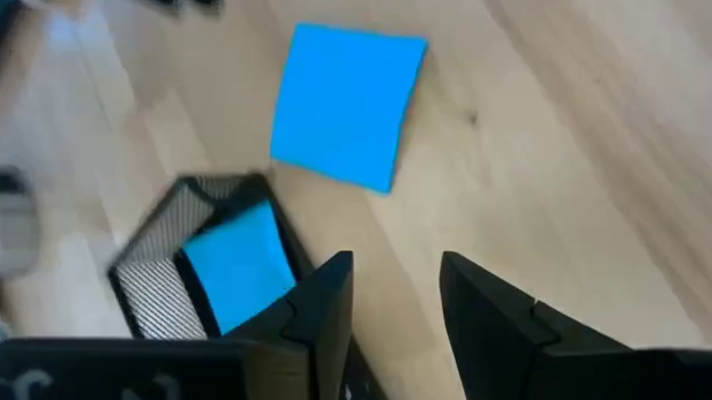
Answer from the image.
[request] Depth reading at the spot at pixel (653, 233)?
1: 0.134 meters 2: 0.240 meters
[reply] 1: 0.134 meters
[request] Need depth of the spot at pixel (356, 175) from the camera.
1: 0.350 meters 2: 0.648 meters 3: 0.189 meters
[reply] 3: 0.189 meters
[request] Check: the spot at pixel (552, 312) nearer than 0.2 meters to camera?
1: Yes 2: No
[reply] 1: Yes
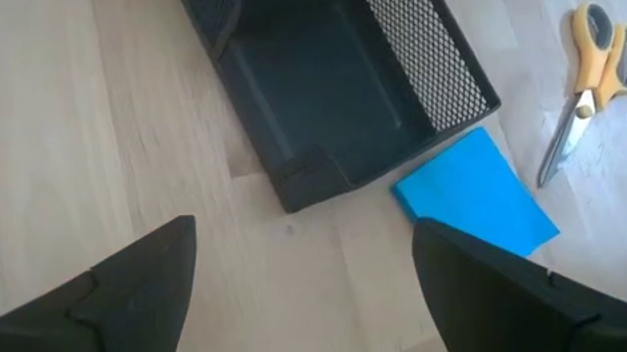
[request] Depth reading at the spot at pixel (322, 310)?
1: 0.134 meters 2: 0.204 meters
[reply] 2: 0.204 meters
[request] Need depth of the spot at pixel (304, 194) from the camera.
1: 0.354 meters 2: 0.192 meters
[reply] 2: 0.192 meters
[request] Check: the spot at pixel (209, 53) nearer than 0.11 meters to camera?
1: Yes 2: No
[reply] 2: No
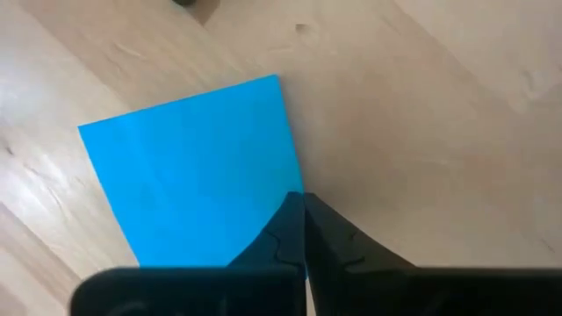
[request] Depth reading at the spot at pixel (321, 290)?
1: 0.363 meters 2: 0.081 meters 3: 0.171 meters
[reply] 2: 0.081 meters
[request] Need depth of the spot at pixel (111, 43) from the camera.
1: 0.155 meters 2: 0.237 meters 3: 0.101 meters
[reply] 3: 0.101 meters
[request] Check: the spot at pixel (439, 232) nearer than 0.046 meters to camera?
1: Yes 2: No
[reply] 2: No
